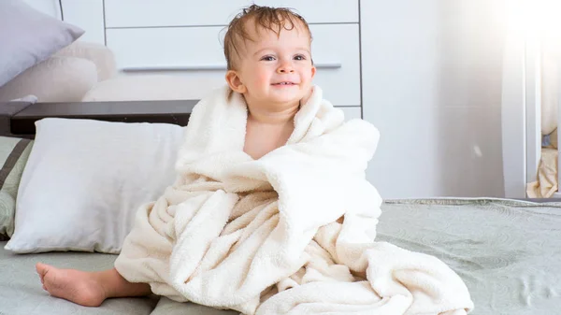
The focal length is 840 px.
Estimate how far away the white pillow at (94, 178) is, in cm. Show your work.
Edge pixels: (21, 179), (174, 179)
Actual size ≈ 33.2 cm
Size in the image = 174 - 21 = 153 px
Distance from the camera = focal length · actual size / size in the image = 840 · 33.2 / 153 = 182.3 cm
